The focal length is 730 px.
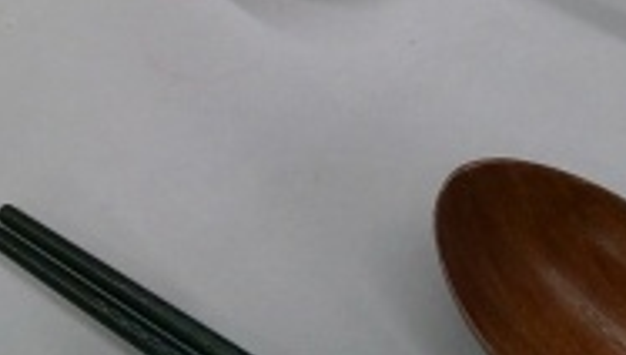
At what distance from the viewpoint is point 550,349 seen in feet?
0.42

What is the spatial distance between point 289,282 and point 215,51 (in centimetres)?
6.9

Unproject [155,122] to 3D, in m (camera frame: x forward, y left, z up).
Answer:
(0.172, 0.038, 0.013)

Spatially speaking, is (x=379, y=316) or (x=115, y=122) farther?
(x=115, y=122)

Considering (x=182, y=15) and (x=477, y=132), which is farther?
(x=182, y=15)

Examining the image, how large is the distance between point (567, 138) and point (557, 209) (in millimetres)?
32

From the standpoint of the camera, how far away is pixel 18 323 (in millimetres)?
142

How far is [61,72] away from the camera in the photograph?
0.18m

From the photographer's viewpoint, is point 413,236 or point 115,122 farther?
point 115,122

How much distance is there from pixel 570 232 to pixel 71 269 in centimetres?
9.6

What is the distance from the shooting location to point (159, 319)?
14.0 centimetres

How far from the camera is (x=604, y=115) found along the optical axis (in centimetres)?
16.8

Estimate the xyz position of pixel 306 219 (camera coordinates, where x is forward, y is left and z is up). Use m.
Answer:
(0.155, 0.002, -0.009)

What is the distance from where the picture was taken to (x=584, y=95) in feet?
0.56

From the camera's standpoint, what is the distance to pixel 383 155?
16.4 centimetres

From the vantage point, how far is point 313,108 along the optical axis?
173 millimetres
